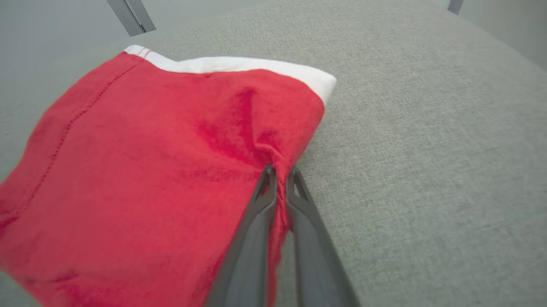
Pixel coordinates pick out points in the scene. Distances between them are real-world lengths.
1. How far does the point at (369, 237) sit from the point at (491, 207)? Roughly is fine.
Around 0.07 metres.
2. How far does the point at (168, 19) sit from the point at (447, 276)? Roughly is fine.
Around 0.73 metres.
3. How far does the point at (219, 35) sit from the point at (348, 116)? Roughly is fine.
Around 0.19 metres.
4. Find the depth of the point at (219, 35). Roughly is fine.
Around 0.25 metres.
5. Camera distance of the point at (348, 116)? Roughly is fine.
Around 0.15 metres.
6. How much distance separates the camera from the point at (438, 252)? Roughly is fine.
Around 0.10 metres.
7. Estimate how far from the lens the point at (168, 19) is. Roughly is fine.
Around 0.56 metres.
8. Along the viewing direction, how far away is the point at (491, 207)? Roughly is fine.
Around 0.10 metres.
